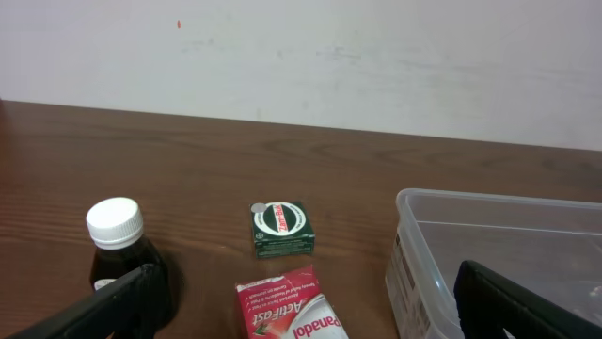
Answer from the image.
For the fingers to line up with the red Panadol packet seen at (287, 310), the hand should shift 12 mm left.
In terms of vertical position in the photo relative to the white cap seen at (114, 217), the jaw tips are further down.
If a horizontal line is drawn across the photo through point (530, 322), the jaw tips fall above it.
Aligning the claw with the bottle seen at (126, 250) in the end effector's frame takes 117 mm left and 65 mm down.
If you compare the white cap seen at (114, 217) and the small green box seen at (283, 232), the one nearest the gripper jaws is the white cap.
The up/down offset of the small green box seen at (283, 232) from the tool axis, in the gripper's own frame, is 128 mm down.
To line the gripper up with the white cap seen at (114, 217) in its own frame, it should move 120 mm left and 41 mm down.
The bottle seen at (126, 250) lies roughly 159 mm from the fingertips.
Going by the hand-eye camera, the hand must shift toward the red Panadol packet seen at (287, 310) down.
